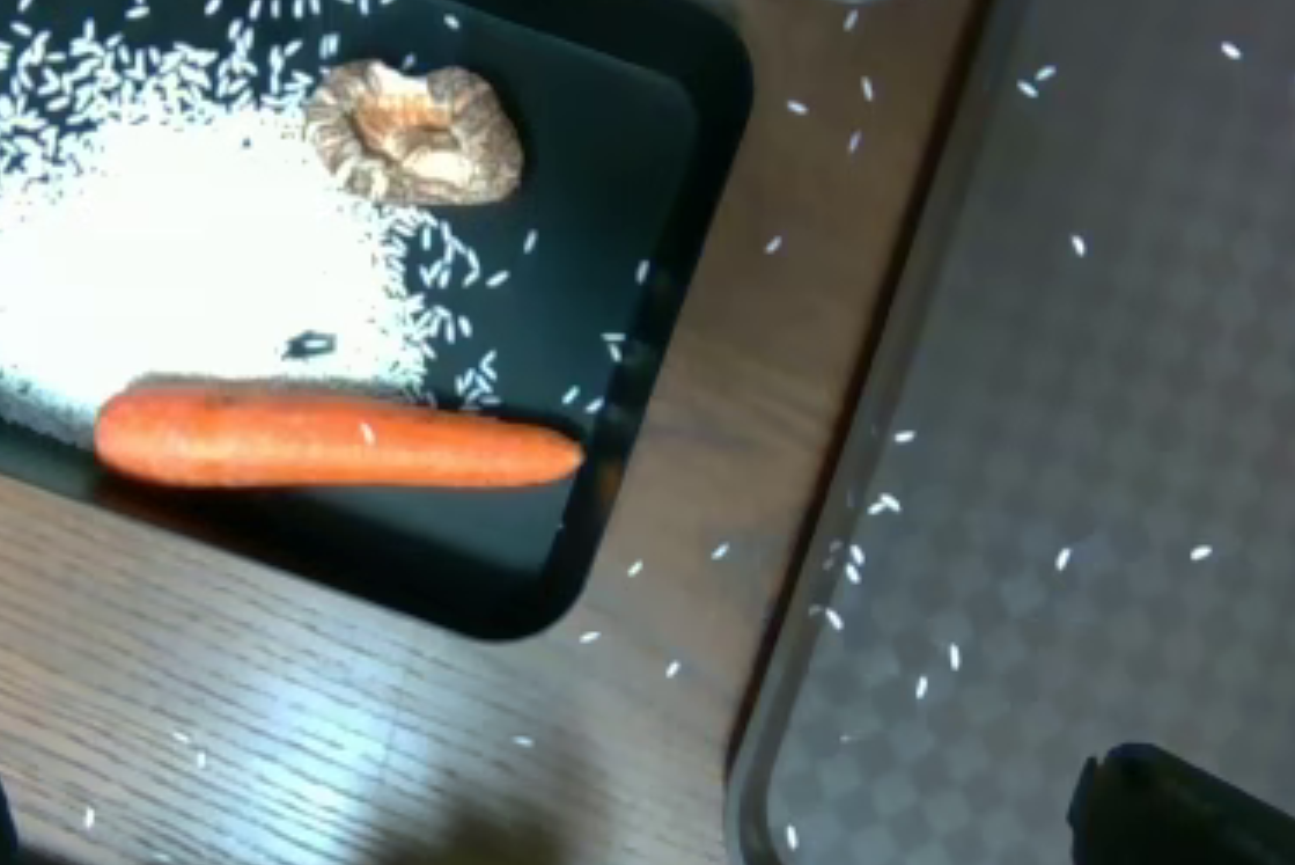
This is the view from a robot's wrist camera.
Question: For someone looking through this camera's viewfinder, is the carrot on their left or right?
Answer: left

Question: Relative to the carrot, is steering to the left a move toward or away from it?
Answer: toward

